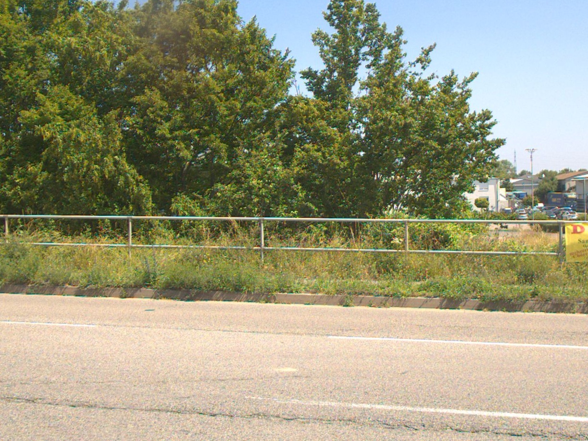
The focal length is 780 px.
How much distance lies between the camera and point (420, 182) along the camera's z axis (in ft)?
70.0

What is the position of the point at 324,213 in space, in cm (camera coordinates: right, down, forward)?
(74, -16, 1890)

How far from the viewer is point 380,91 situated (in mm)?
17116

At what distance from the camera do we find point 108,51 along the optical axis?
19.6 meters

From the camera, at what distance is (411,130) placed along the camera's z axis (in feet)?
62.5

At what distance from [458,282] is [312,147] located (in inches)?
227

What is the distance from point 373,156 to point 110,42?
7.47 meters

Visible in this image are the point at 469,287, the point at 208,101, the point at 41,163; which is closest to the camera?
the point at 469,287

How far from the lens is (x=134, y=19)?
830 inches

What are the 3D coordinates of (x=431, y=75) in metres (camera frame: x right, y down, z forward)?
(3.54, -3.56, 19.79)

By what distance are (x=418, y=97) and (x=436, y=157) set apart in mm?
2245

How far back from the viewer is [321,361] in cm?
784

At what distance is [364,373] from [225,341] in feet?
7.27

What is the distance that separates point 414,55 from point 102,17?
27.5 feet

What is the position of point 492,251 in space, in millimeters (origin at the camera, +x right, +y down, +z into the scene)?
(3899, 582, 15200)

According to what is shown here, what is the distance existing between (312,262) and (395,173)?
621 cm

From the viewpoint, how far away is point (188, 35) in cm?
1951

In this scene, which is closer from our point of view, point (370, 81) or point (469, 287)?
point (469, 287)

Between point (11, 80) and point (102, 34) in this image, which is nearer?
point (11, 80)

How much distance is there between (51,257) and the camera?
17.6 m

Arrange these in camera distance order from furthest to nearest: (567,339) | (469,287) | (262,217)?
(262,217), (469,287), (567,339)

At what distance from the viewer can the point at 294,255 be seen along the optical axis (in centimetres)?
1614
